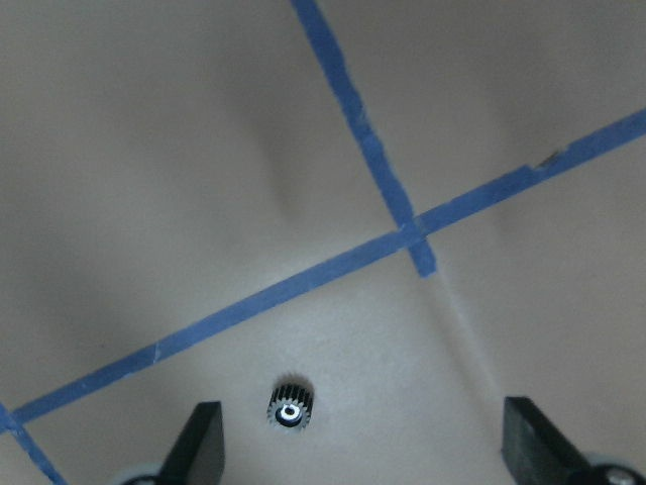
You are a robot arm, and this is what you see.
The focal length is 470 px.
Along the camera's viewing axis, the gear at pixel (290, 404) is 0.233 m out.
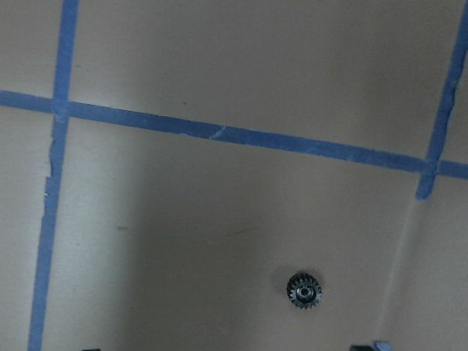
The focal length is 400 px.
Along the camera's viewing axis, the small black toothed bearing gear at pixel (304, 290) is 0.273 m out.
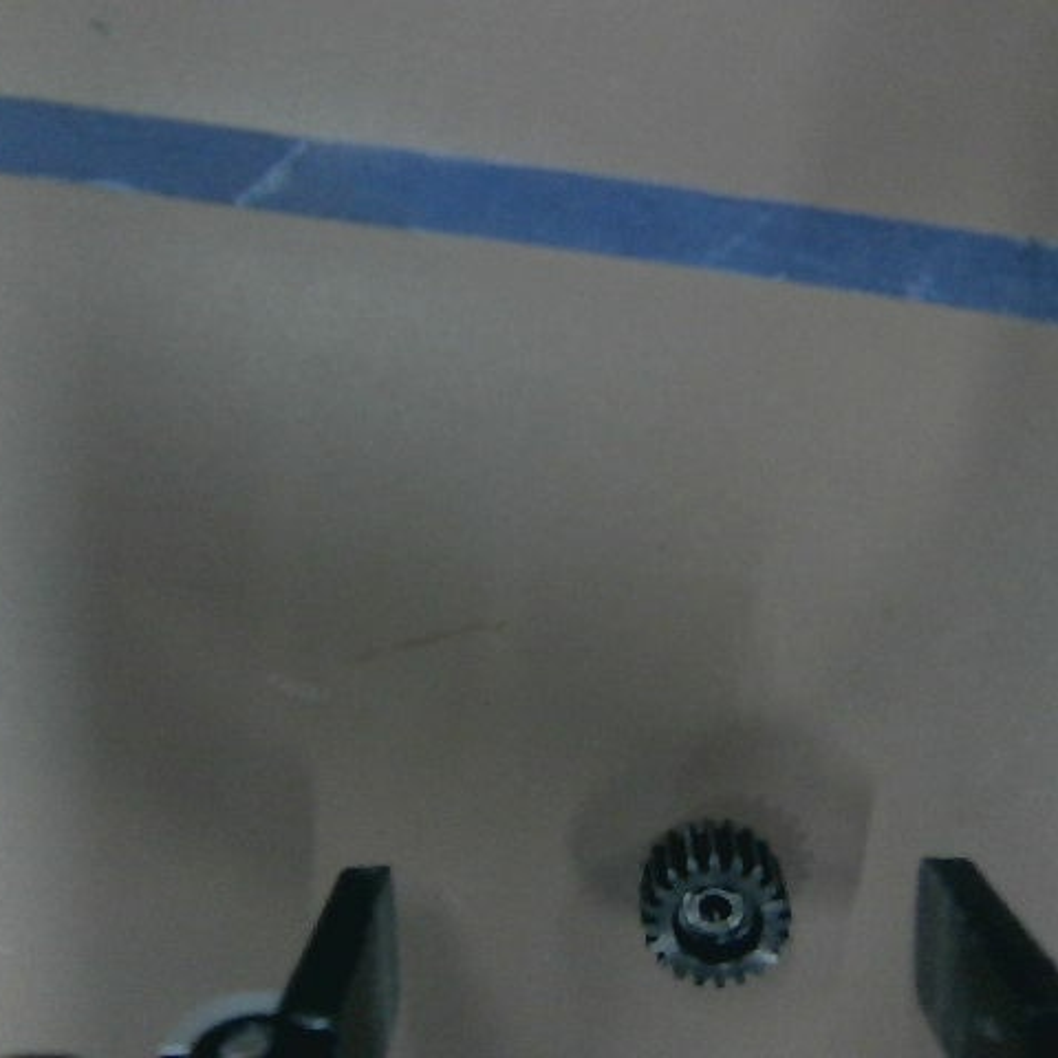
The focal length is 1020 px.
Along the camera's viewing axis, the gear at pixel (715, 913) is 0.152 m out.
